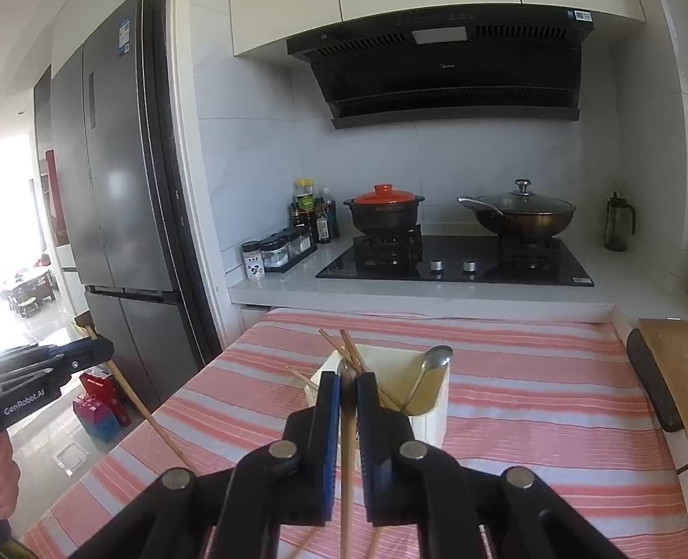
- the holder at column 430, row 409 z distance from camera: 347 mm
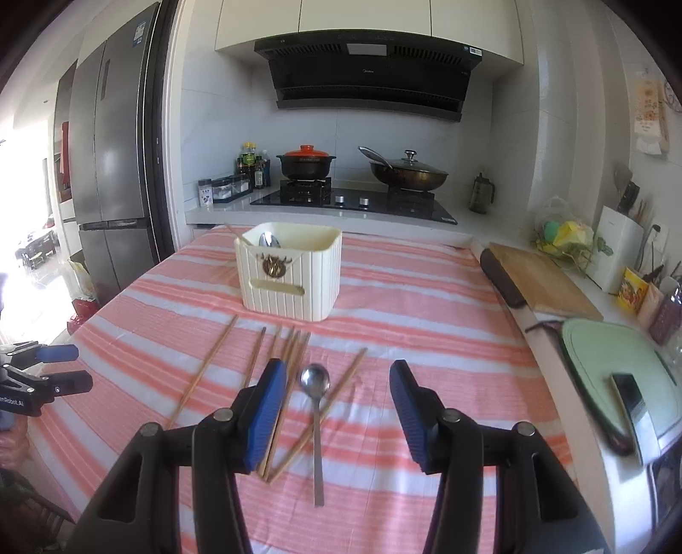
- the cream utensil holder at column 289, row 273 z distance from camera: 393 mm
